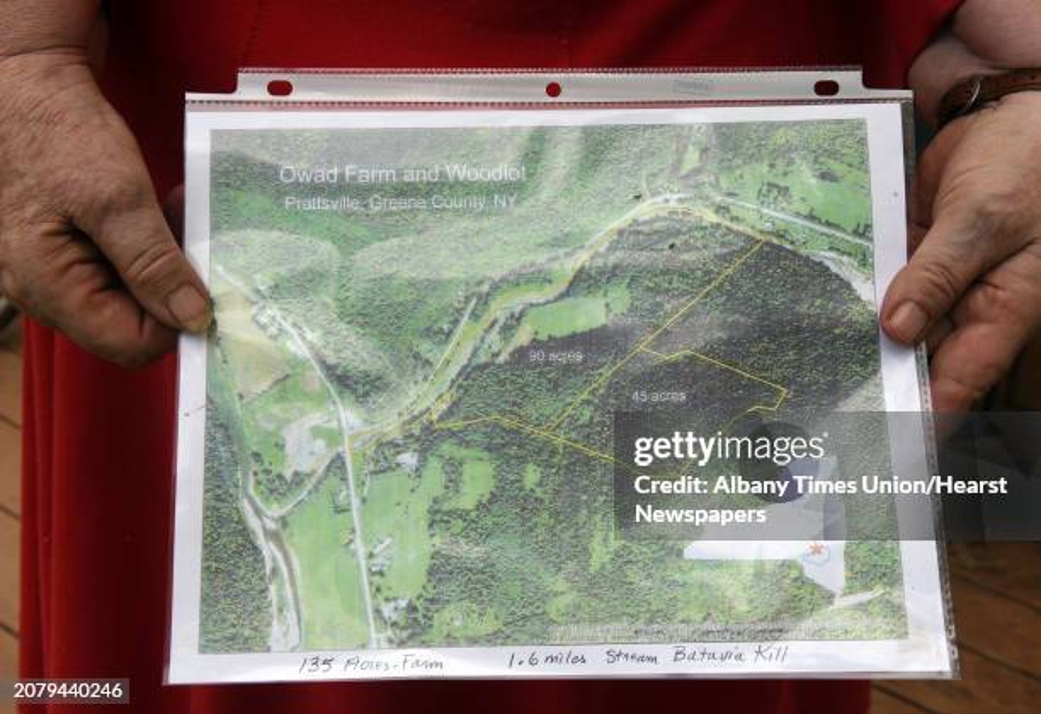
> depth from camera for the white paper border
Measured from the camera, the white paper border is 59.0 centimetres away.
> how far the clear plastic sheet protector at (521, 369) from the white paper border at (494, 660)
The distance of the clear plastic sheet protector at (521, 369) from the white paper border at (494, 660) is about 11.0 centimetres.
> Let me know the depth of the clear plastic sheet protector.
From the look of it, the clear plastic sheet protector is 60.5 centimetres from the camera.
> depth from camera for the point at (368, 160)
In camera coordinates, the point at (368, 160) has a depth of 61.0 centimetres.
> Give the depth of the point at (39, 218) relative to the camera.
The point at (39, 218) lies at roughly 58.8 centimetres from the camera.
> Quick one: depth of the point at (269, 487)?
From the lens, the point at (269, 487) is about 59.6 centimetres away.
